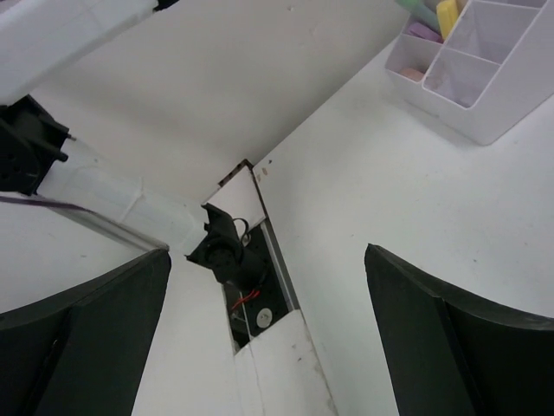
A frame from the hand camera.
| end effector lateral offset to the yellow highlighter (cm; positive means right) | 22.1 |
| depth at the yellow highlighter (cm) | 41.7 |
